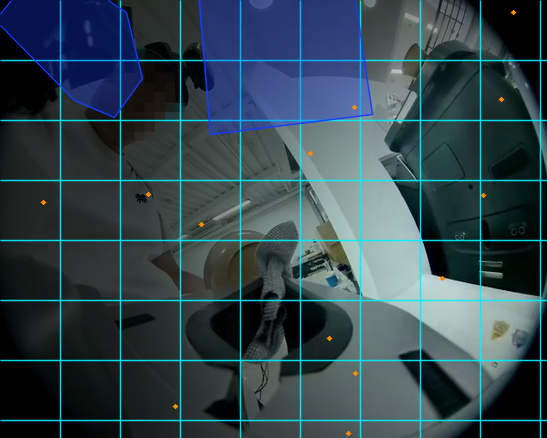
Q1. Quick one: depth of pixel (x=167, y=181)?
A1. In camera coordinates, pixel (x=167, y=181) has a depth of 1.91 meters.

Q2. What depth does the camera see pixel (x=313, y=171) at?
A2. The distance from the camera to pixel (x=313, y=171) is 0.48 meters.

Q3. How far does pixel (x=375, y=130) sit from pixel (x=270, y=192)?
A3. The distance of pixel (x=270, y=192) from pixel (x=375, y=130) is about 2.79 meters.

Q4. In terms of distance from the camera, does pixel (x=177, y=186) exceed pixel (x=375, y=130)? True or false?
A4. true

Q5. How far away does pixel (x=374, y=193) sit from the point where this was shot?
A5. The distance from the camera to pixel (x=374, y=193) comes out to 0.36 meters.

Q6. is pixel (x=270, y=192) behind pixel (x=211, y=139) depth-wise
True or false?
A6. true

